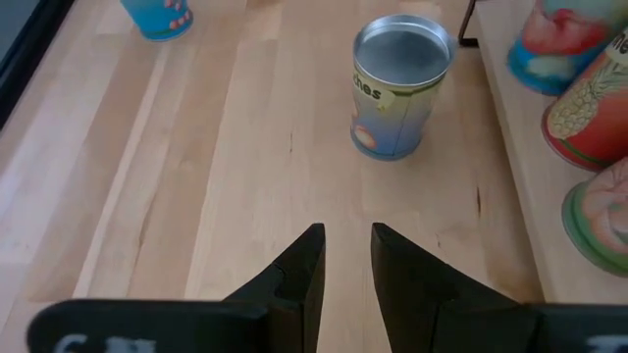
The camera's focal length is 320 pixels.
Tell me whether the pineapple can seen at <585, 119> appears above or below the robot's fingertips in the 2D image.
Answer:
The pineapple can seen at <585, 119> appears above the robot's fingertips in the 2D image.
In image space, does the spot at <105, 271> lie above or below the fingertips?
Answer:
The spot at <105, 271> appears below the fingertips in the photo.
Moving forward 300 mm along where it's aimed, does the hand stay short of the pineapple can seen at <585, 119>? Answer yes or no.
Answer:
no
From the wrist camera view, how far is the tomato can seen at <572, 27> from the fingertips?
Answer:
That's about 23 cm.
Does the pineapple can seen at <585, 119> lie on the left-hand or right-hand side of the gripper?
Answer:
Right.
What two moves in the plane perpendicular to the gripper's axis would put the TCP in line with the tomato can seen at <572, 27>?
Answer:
You'd move 16 cm to the right and 8 cm up.
